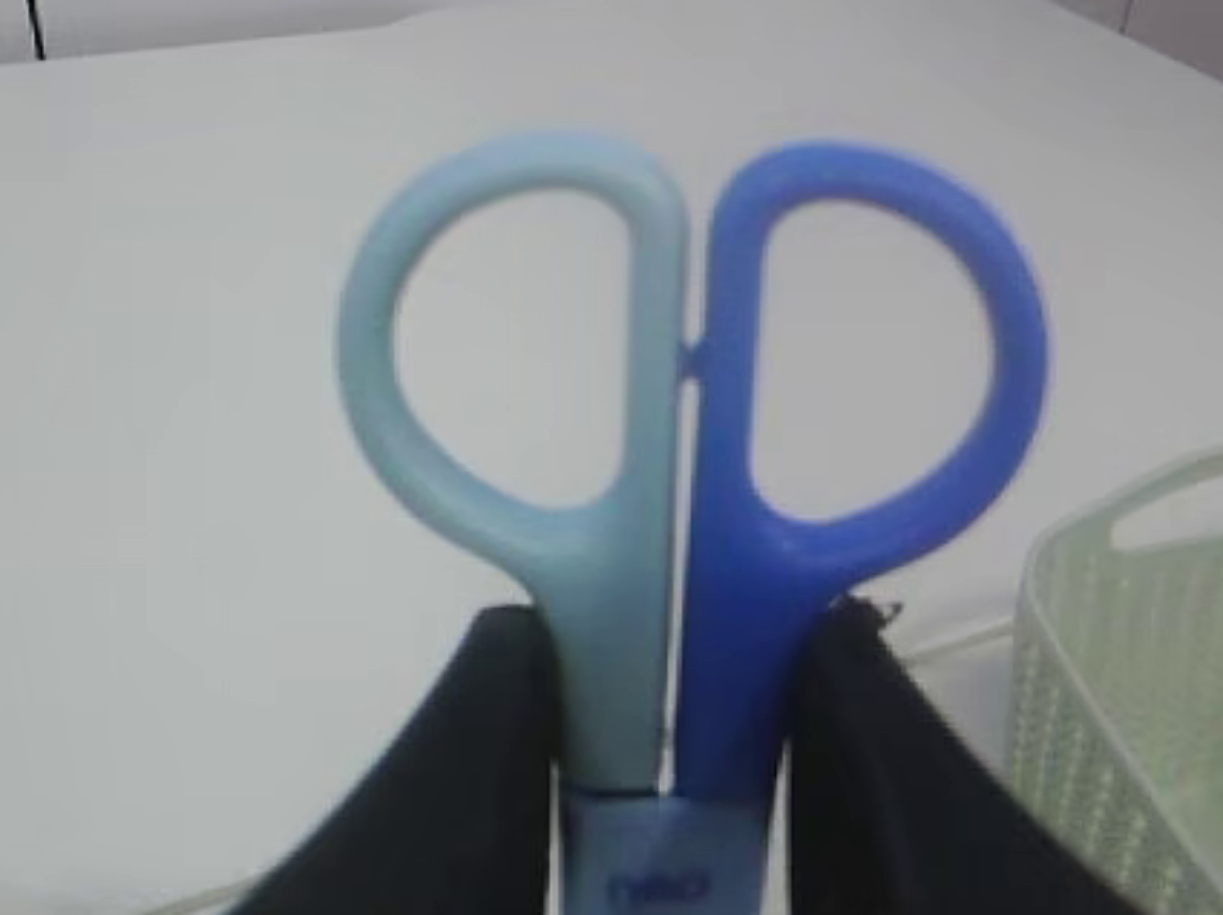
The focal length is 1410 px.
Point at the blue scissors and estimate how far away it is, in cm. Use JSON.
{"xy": [764, 571], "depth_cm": 10.9}
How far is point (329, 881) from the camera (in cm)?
7.8
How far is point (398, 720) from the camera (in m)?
0.383
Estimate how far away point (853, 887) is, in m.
0.088
